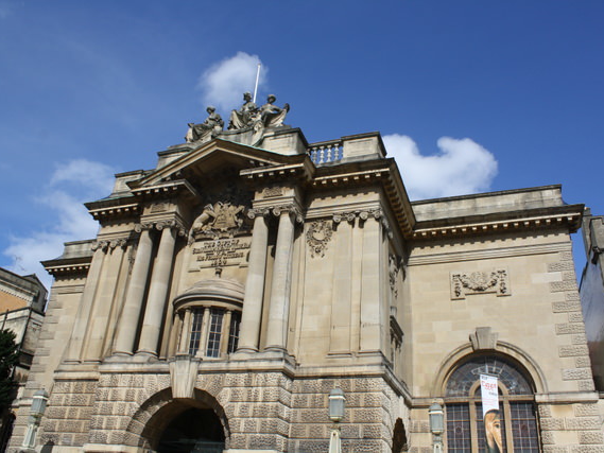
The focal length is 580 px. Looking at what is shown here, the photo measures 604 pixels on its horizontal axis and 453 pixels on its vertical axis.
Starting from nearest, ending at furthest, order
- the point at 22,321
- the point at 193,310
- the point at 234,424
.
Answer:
the point at 234,424, the point at 193,310, the point at 22,321

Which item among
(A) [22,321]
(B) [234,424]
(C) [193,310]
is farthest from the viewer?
(A) [22,321]

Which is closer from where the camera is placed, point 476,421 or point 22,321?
point 476,421

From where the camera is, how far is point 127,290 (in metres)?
23.8

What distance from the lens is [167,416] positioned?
2064 centimetres

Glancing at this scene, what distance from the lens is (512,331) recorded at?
74.3ft

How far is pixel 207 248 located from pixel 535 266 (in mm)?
13416

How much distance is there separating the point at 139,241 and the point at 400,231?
11.2 meters

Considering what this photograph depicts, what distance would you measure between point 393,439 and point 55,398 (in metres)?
13.0

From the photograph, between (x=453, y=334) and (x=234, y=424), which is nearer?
(x=234, y=424)

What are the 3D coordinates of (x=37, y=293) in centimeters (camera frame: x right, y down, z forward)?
(-2180, 552, 4818)

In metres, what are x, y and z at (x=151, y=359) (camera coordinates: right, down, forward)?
(-5.44, 4.79, 21.02)

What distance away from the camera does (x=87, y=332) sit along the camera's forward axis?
2396 cm

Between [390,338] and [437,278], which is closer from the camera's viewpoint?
[390,338]

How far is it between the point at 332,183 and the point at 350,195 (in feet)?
2.78

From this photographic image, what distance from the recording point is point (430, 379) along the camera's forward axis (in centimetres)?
2315

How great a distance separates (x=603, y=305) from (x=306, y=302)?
1571 centimetres

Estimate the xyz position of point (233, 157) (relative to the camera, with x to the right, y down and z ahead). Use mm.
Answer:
(-2779, -2782, 23386)

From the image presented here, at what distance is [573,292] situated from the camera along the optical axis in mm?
22269

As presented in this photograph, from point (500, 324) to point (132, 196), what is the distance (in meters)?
16.5

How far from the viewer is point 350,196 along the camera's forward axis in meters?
22.1

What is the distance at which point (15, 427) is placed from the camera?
2561cm

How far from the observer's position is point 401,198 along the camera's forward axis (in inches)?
912
